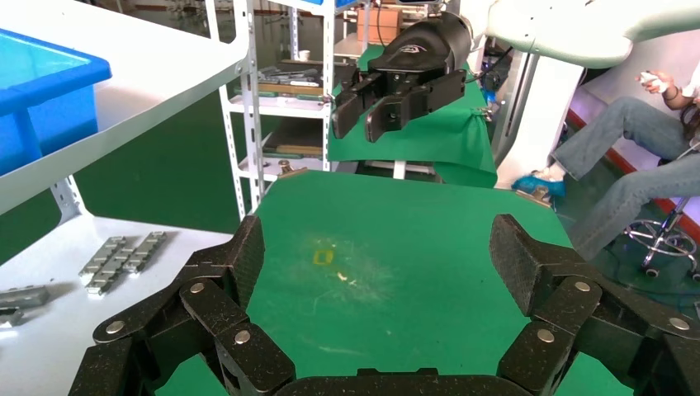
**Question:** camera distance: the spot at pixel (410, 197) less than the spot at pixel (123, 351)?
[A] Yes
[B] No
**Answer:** B

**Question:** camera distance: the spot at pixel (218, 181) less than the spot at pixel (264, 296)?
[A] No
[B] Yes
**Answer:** A

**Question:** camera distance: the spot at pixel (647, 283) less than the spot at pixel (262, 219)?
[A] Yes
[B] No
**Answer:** B

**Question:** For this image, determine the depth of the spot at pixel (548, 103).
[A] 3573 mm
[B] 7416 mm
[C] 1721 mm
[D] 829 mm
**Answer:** C

